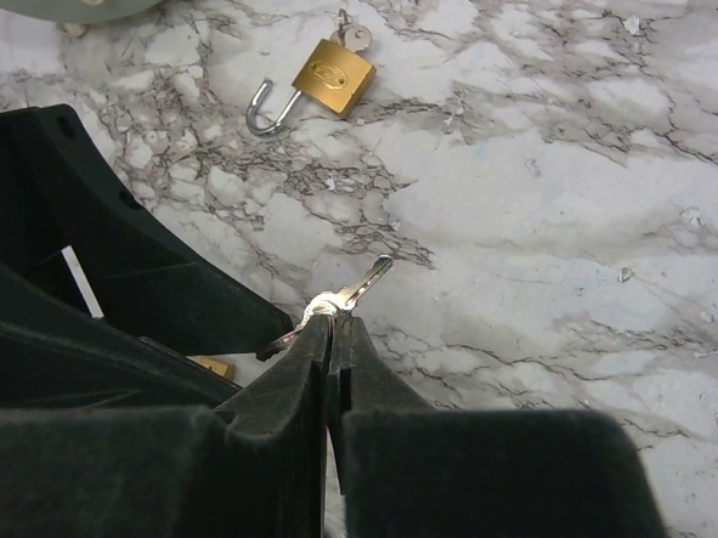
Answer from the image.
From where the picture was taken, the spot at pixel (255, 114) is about 35.5 centimeters away.
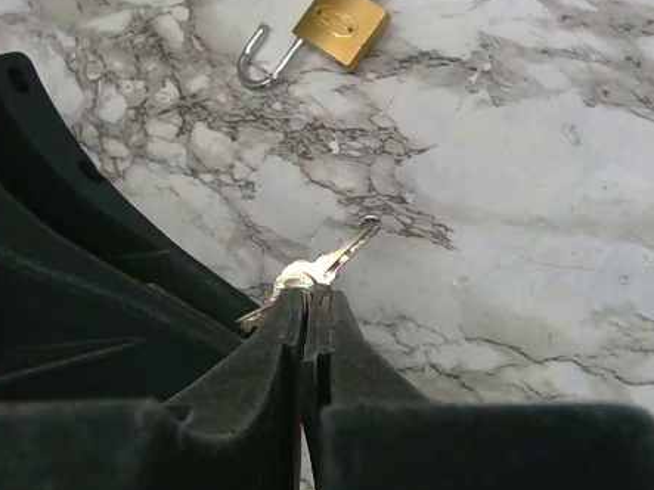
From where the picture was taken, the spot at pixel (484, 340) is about 28.3 centimeters away.
